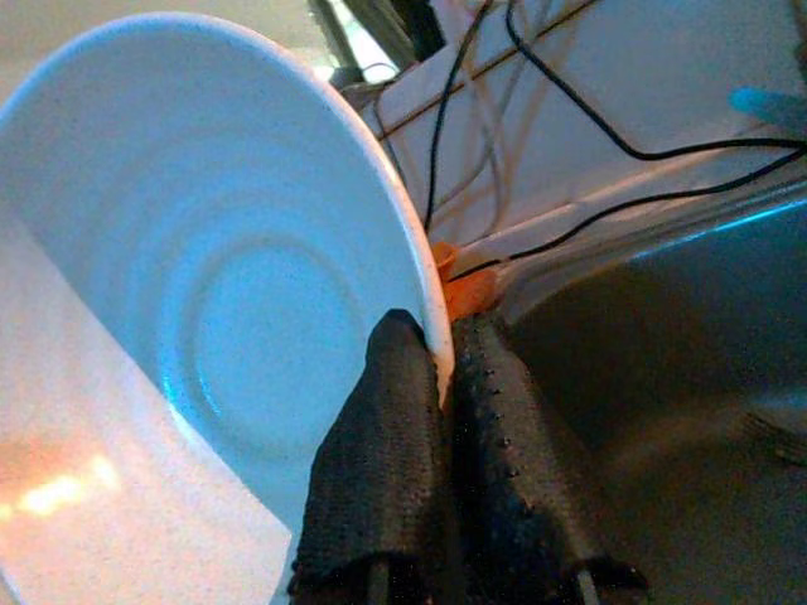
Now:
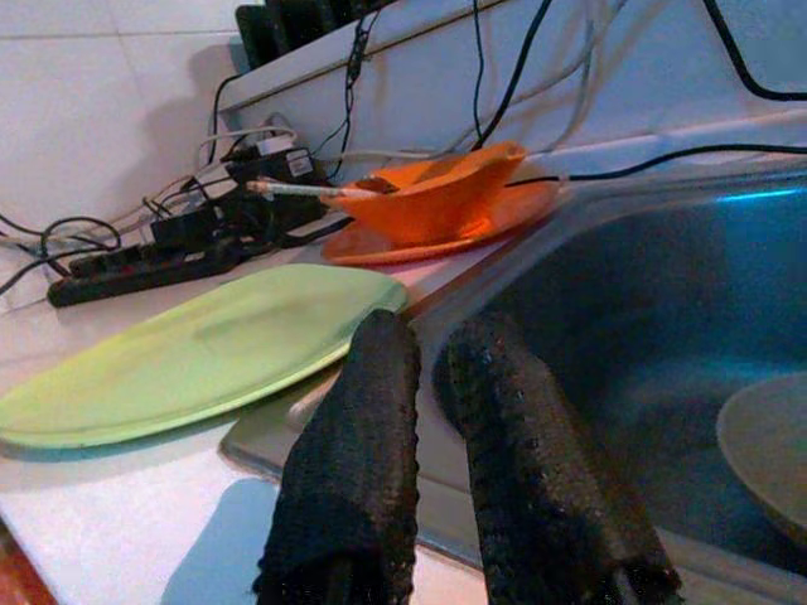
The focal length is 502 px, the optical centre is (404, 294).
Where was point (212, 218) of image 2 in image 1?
hidden
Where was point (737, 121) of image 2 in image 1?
[638, 177]
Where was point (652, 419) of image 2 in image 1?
[647, 476]
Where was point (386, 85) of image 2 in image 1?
hidden
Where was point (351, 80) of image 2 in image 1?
hidden
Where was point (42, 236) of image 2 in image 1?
hidden
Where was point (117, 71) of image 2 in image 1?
hidden
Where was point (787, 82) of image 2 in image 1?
[667, 138]
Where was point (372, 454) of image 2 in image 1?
on the gripper
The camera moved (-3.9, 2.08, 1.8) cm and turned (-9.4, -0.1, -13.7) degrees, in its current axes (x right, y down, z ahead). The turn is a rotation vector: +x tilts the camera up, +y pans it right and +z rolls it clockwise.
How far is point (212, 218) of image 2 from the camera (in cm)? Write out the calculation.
In image 1: hidden, so can't triangulate
Depth: about 63.5 cm
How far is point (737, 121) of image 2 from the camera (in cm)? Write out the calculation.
In image 1: (638, 177)
Lens distortion: small
With the camera's turn undone = (638, 177) rotated by (9.4, 0.1, 13.7) degrees = (681, 150)
Parallax in x = 681 - 737 = -56 px
Pixels from centre = 681 - 404 = 277 px
Depth = (focal length * move right - pixels from centre * move ahead) / parallax = (502 * (-3.9) - 277 * 1.8) / (-56) = (-1957.8 - 498.6) / (-56) = -2456.4 / (-56) = 43.9 cm
